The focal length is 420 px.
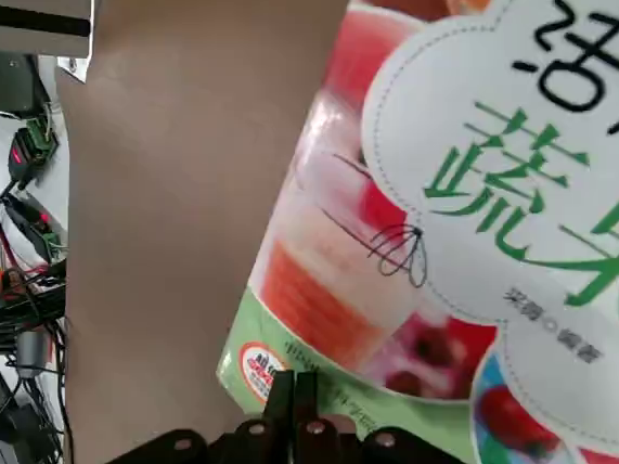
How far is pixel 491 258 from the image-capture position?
0.105 metres

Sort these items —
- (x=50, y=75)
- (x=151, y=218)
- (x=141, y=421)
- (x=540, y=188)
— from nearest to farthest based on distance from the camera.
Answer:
(x=540, y=188), (x=151, y=218), (x=50, y=75), (x=141, y=421)

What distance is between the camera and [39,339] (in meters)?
0.466

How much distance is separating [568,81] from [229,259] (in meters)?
0.197

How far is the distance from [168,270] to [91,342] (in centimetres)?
17.9

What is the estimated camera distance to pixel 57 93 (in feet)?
1.046

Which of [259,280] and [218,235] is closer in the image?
[259,280]

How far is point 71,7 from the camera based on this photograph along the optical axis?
0.833ft

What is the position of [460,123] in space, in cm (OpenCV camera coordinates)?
(3.8, -2.7, 10.4)

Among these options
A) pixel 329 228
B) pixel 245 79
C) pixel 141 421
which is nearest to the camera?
pixel 329 228

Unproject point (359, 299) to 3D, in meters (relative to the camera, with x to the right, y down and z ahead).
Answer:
(0.016, 0.022, 0.133)

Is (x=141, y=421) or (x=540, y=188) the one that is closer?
(x=540, y=188)

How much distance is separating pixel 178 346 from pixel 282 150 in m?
0.183

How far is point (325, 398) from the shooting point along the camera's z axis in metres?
0.152

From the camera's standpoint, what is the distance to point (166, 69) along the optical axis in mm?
243

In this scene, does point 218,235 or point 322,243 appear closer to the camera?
point 322,243

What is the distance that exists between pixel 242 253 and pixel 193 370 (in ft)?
0.392

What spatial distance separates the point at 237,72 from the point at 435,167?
13.7 cm

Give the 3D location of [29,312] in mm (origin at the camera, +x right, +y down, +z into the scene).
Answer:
(-291, 84, 441)

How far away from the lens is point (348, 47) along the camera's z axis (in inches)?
4.69

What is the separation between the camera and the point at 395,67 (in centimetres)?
11.1

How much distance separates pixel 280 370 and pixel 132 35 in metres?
0.217

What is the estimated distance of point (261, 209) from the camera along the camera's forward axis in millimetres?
223
